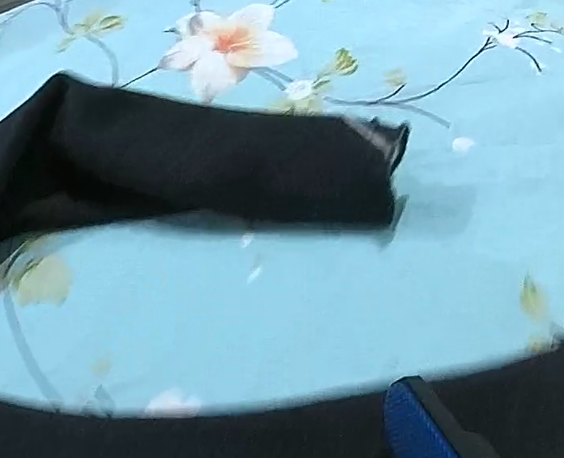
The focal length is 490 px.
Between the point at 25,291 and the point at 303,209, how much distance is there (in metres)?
0.151

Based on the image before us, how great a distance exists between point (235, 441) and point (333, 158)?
0.386ft

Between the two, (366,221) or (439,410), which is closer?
(439,410)

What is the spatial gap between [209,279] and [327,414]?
0.094 meters

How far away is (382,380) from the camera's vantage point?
16.3 cm

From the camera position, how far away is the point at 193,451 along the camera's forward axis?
15.0 centimetres

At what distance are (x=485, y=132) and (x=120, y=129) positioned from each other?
0.188 metres

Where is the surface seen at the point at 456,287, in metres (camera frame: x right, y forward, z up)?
(0.069, 0.181, -0.022)

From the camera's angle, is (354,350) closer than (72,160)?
Yes

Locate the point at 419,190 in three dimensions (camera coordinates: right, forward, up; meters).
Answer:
(0.065, 0.222, 0.018)

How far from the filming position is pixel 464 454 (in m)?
0.083

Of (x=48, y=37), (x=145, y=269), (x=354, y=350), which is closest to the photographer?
(x=354, y=350)

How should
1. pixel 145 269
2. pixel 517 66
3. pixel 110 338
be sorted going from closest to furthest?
pixel 110 338
pixel 145 269
pixel 517 66

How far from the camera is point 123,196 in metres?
0.249

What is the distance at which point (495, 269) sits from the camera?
0.181 m

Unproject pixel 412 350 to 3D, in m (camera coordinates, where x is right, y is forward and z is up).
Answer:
(0.048, 0.168, -0.043)

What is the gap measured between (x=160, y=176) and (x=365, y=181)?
100mm

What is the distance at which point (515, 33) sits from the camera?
28.0cm

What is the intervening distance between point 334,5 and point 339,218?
21.6 centimetres

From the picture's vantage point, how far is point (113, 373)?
0.191 meters

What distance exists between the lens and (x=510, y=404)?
0.130m

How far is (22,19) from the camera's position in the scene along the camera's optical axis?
17.10 inches

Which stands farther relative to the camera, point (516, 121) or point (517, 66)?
point (517, 66)
